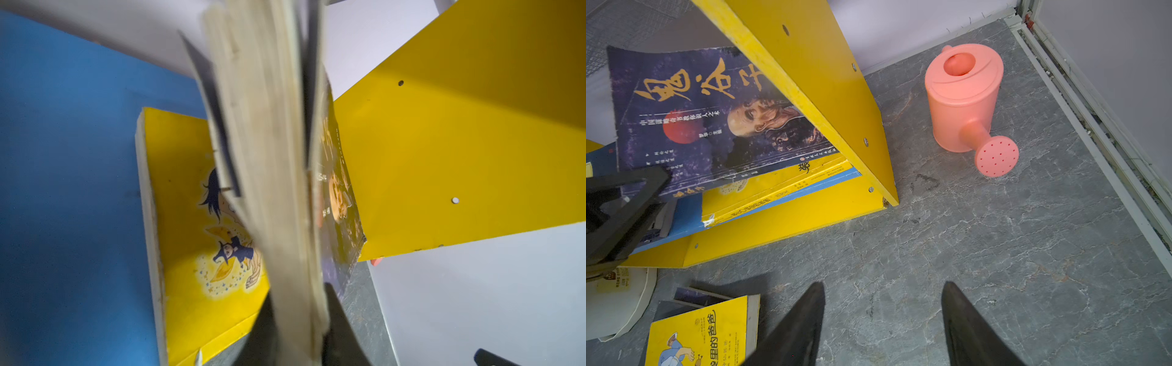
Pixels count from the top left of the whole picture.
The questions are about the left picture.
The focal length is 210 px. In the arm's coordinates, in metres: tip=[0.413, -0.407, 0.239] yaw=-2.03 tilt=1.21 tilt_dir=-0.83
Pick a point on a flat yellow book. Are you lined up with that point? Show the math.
Flat yellow book: at (203, 222)
Spot straight below the gripper: (227, 308)
Gap right in the image ≈ -0.029 m
Gap up in the image ≈ 0.045 m
Image right, in the arm's axes = (cos(yaw), sin(yaw)) = (cos(-2.03), sin(-2.03)) = (-0.443, -0.896)
Image up, in the arm's axes = (-sin(yaw), cos(yaw)) = (0.896, -0.443)
Move = gap right × image right + gap up × image up = -0.029 × (-0.443, -0.896) + 0.045 × (0.896, -0.443) = (0.053, 0.006) m
New position = tip + move = (0.413, -0.407) + (0.053, 0.006) = (0.466, -0.401) m
Distance to move = √(0.053² + 0.006²) = 0.053 m
Lined up (within 0.02 m)? 0.053 ≥ 0.02, so no
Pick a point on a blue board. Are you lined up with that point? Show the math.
Blue board: at (63, 159)
Spot straight below the gripper: (227, 308)
Gap right in the image ≈ -0.105 m
Gap up in the image ≈ 0.063 m
Image right, in the arm's axes = (cos(yaw), sin(yaw)) = (cos(-2.03), sin(-2.03)) = (-0.443, -0.896)
Image up, in the arm's axes = (-sin(yaw), cos(yaw)) = (0.896, -0.443)
Move = gap right × image right + gap up × image up = -0.105 × (-0.443, -0.896) + 0.063 × (0.896, -0.443) = (0.103, 0.066) m
New position = tip + move = (0.413, -0.407) + (0.103, 0.066) = (0.516, -0.341) m
Distance to move = √(0.103² + 0.066²) = 0.122 m
Lined up (within 0.02 m)? 0.122 ≥ 0.02, so no
